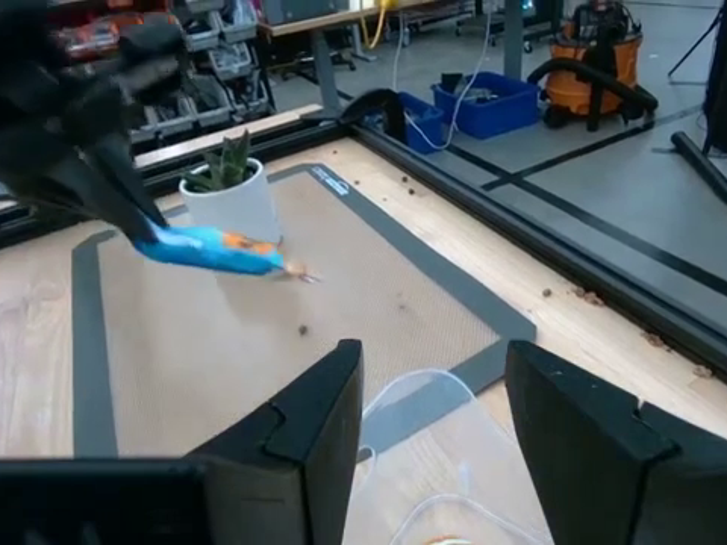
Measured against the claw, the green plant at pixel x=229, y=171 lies left.
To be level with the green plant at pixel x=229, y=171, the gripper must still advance 33.8 centimetres.
